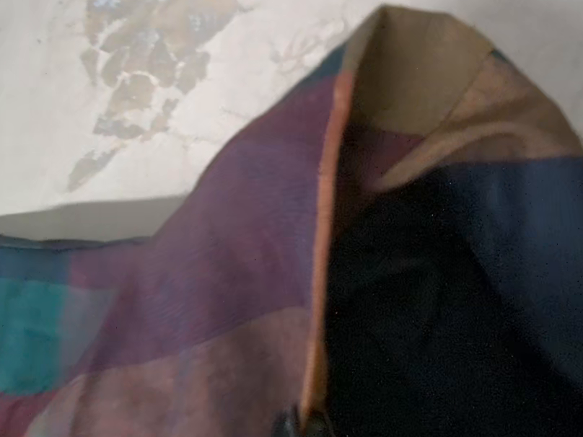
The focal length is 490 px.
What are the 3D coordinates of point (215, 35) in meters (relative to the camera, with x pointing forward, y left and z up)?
(0.207, 0.033, 0.076)

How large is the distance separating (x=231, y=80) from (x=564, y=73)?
12.2cm

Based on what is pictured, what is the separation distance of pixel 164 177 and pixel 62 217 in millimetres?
63

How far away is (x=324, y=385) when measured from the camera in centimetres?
9.7

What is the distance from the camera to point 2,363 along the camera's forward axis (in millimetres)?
184

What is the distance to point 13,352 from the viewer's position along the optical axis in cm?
18.2

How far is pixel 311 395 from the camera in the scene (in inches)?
3.69

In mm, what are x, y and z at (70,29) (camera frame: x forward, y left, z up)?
(259, 120, 98)

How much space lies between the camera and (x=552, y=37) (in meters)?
0.14

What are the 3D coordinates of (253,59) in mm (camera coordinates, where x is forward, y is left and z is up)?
(195, 15, 62)

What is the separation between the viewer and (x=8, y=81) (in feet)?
0.91

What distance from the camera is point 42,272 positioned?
184 millimetres

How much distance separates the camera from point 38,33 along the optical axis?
0.897ft

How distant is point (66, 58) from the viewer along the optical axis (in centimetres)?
25.6
